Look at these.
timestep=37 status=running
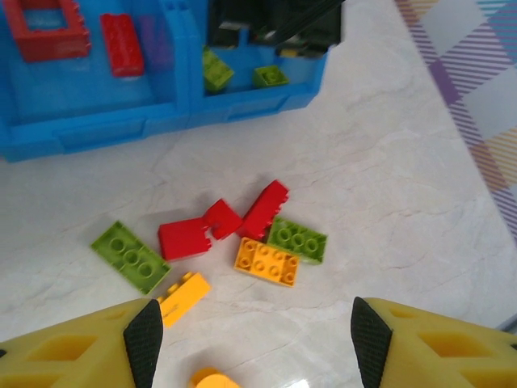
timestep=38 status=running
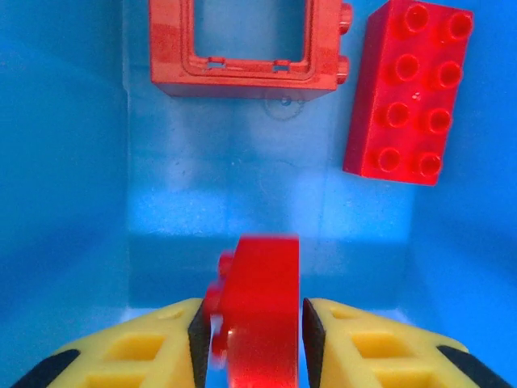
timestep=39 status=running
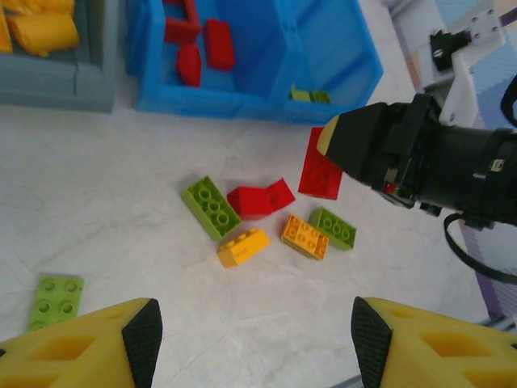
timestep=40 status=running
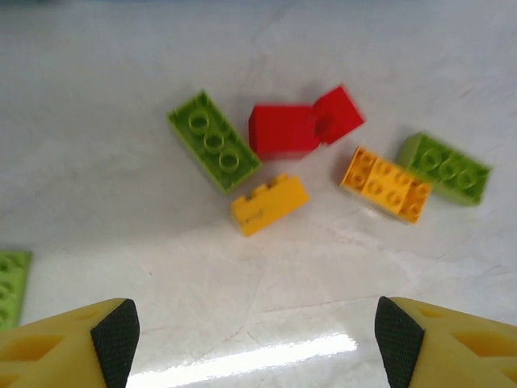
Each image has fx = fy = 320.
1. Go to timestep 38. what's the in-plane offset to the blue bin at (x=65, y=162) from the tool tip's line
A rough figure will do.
Left by 2 inches / up by 2 inches
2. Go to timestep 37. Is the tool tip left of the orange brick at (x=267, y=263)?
Yep
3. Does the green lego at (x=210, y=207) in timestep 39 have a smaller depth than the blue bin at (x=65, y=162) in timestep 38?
Nope
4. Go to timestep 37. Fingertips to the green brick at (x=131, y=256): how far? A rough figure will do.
8 inches
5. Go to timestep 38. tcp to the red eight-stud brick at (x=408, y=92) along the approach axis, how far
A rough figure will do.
2 inches
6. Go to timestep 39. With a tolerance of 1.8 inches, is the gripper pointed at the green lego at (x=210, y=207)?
Nope
